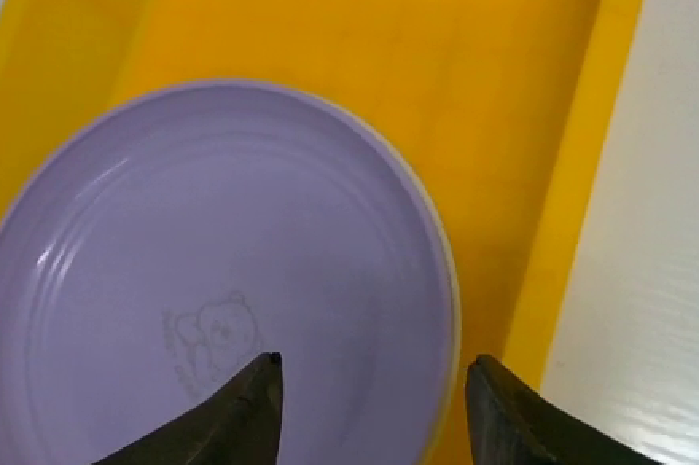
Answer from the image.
2.1 cm forward along the gripper axis — would that still leave it short of the bin at (567,206)? Answer: Yes
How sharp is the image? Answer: Slightly soft and grainy
Which way to the bin at (567,206) from the tool tip, left or right? Answer: right
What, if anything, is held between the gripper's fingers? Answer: Nothing is clearly held between the gripper's fingers, which are open.
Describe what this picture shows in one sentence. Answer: Two dark gripper fingers are seen over a round purple plate with a faint bear drawing, which sits in a yellow-orange tray beside a pale surface.
